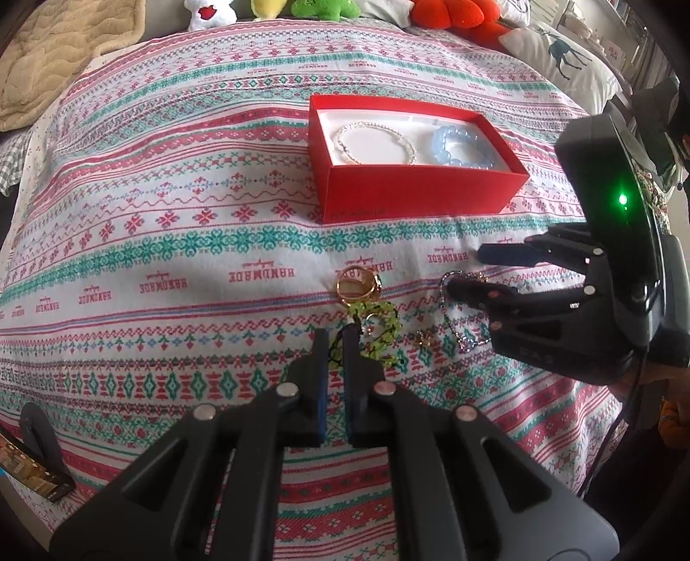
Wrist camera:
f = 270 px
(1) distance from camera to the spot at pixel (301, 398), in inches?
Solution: ~3.0 inches
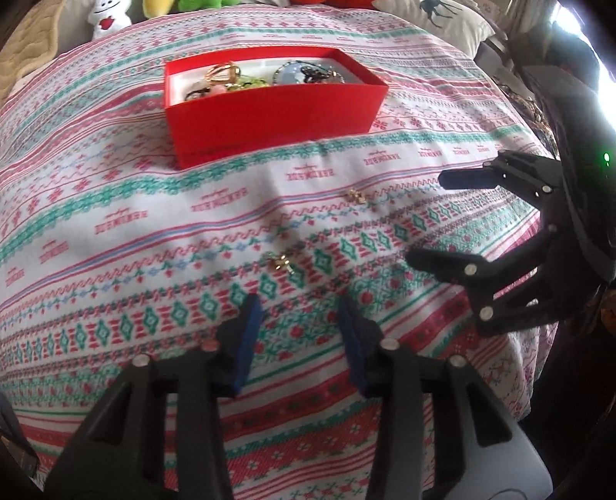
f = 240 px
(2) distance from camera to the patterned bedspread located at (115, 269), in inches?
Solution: ~4.4 inches
